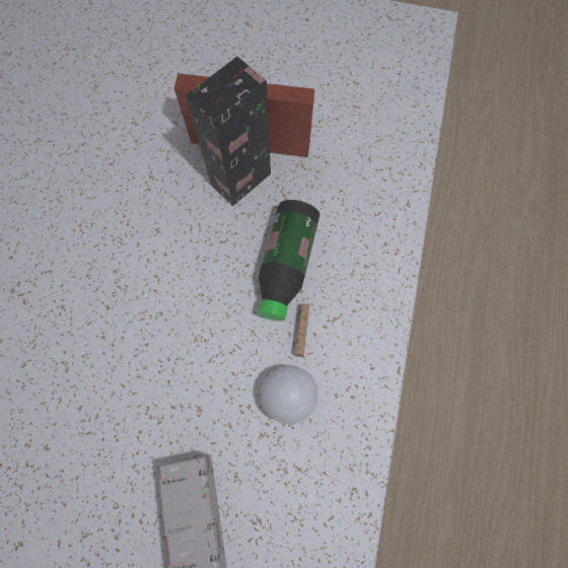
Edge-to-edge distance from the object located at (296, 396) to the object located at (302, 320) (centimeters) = 1.6
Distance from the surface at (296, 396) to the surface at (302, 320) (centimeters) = 9.1
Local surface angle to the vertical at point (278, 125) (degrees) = 0
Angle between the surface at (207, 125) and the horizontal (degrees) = 90
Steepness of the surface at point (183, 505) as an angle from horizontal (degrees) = 0
